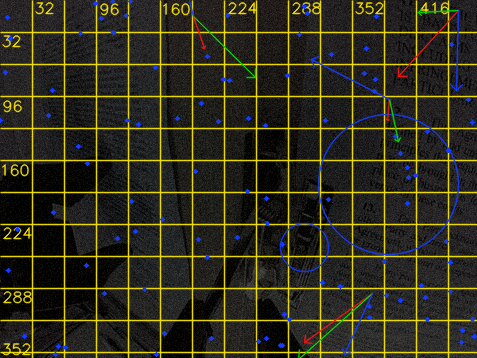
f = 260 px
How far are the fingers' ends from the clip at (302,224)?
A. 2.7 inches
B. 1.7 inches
B
